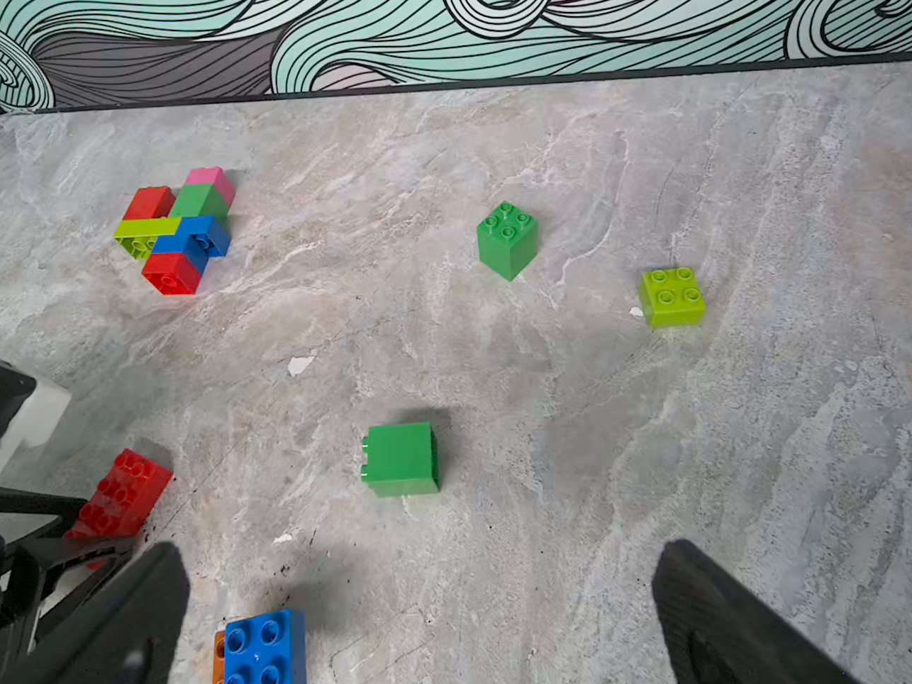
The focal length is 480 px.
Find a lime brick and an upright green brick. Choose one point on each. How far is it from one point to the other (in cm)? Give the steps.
Lime brick: at (671, 295), depth: about 32.2 cm
Upright green brick: at (507, 239), depth: about 34.7 cm
Difference in the image plane: about 11.1 cm
Depth difference = 34.7 - 32.2 = 2.5 cm
Distance = sqrt(difference in the image plane^2 + depth difference^2) = sqrt(11.1^2 + 2.5^2) = 11.4 cm
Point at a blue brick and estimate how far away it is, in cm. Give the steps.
Position in the image: (265, 659)
Edges: (222, 662), (305, 660)
Apparent size = sqrt((305 - 222)^2 + (662 - 660)^2) = 83 px
Real size: about 3.9 cm
Distance = focal length * real size / apparent size = 480 * 3.9 / 83 = 22.6 cm
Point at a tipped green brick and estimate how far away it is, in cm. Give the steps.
Position in the image: (401, 460)
Edges: (365, 462), (438, 458)
Apparent size = sqrt((438 - 365)^2 + (462 - 458)^2) = 73 px
Real size: about 4.4 cm
Distance = focal length * real size / apparent size = 480 * 4.4 / 73 = 28.9 cm
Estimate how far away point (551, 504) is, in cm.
28.7
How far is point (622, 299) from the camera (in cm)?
35.1
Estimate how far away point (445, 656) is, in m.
0.26
